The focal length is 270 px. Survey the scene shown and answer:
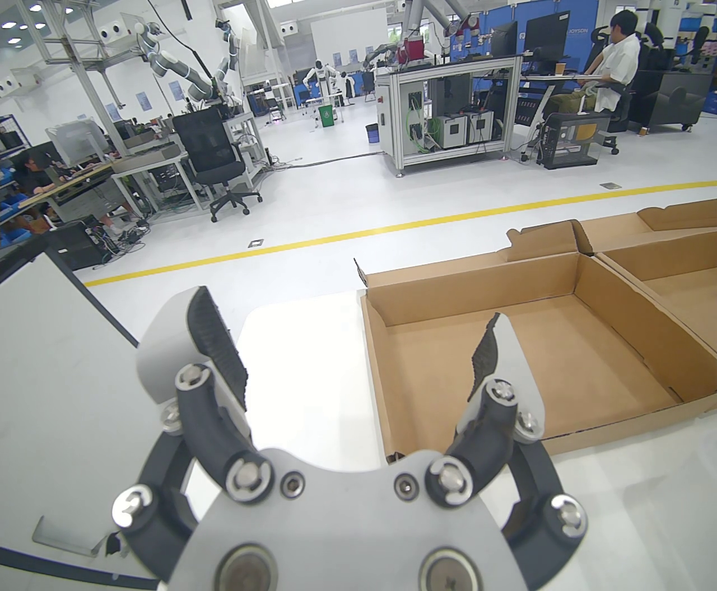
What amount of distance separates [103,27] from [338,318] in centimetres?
505.9

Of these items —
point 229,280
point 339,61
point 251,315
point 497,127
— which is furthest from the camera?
point 339,61

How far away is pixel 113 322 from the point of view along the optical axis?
502 millimetres

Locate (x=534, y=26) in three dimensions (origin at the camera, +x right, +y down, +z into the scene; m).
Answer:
(1.701, -2.506, 2.190)

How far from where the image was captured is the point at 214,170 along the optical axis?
8.928 ft

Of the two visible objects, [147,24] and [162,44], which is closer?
[147,24]

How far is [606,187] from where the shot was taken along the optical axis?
2104 millimetres

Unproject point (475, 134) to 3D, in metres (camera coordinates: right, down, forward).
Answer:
(1.391, -1.818, 2.868)

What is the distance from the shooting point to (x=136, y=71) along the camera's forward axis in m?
3.250

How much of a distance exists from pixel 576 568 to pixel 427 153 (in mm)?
3378

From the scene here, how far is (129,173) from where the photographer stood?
2946mm

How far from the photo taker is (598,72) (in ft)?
7.277

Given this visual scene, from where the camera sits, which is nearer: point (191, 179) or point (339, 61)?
point (191, 179)

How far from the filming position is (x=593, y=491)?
0.214 m

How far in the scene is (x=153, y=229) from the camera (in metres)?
3.145

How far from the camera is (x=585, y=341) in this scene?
1.067ft

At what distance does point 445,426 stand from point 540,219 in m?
2.187

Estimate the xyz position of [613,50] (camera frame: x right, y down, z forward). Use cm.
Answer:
(232.7, -220.0, 200.6)

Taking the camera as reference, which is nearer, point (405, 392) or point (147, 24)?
point (405, 392)

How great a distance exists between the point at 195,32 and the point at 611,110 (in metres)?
5.004

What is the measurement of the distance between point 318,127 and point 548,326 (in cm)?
633.2

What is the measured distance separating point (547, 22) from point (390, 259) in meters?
2.566

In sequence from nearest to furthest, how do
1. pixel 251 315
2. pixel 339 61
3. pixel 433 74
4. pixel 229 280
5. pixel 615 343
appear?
1. pixel 615 343
2. pixel 251 315
3. pixel 229 280
4. pixel 433 74
5. pixel 339 61
